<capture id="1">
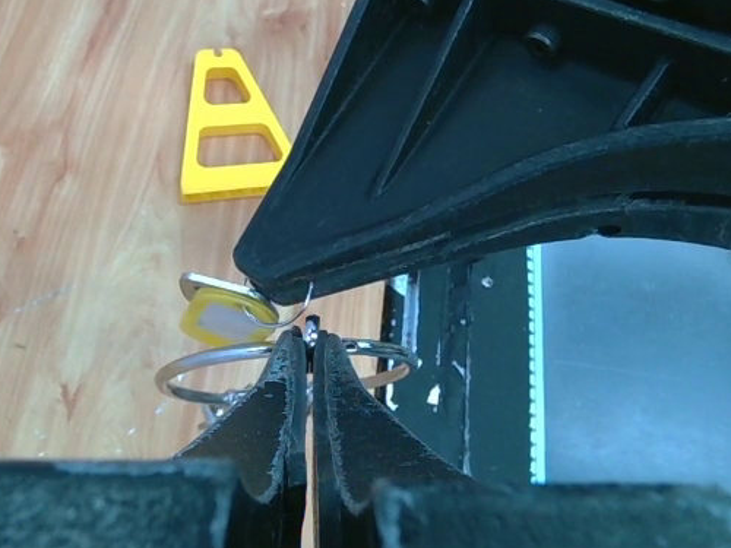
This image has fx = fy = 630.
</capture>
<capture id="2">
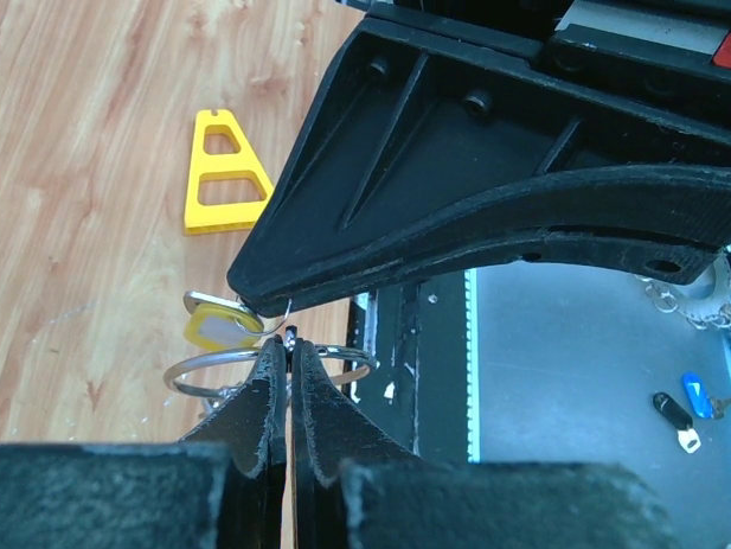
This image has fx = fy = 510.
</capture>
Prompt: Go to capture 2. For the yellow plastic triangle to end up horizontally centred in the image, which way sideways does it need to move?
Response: right

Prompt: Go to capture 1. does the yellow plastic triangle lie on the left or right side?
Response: left

